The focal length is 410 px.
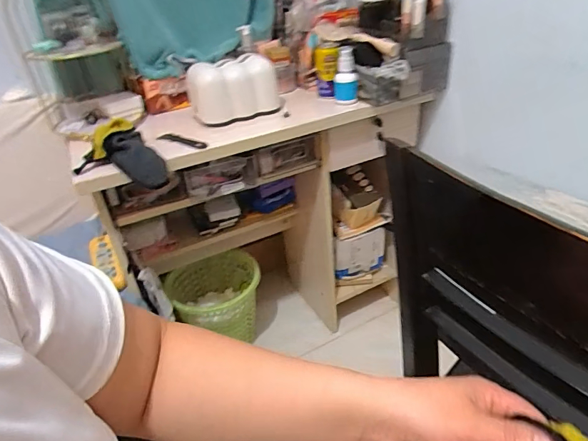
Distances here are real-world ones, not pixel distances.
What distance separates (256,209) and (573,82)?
0.765 meters

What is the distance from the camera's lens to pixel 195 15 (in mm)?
1088

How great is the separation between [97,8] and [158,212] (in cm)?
45.4

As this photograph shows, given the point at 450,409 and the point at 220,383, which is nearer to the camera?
the point at 450,409

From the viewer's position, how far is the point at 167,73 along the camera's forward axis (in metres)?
0.972

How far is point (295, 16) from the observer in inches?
39.93

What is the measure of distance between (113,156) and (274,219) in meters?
0.539

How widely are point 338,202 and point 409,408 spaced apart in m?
0.884

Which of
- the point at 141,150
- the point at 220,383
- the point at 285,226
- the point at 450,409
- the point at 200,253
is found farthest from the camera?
the point at 285,226

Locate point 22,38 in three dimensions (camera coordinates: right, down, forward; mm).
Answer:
(-584, -390, 884)

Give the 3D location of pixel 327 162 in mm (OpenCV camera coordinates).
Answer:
(80, -137, 972)

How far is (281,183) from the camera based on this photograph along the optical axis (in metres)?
1.150

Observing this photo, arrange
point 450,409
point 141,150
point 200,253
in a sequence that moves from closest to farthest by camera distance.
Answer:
point 450,409, point 141,150, point 200,253

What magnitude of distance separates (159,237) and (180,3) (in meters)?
0.621

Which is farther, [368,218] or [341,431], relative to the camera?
[368,218]

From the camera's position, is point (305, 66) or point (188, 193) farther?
point (305, 66)

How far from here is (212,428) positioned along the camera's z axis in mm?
319

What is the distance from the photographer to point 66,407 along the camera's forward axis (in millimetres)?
223

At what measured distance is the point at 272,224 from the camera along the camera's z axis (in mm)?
1209

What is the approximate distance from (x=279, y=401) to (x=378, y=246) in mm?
967

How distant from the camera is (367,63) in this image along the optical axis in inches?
35.39

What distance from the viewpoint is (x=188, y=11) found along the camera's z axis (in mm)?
1090

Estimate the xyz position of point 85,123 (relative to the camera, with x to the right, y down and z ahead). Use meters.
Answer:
(-0.477, -0.222, 0.938)
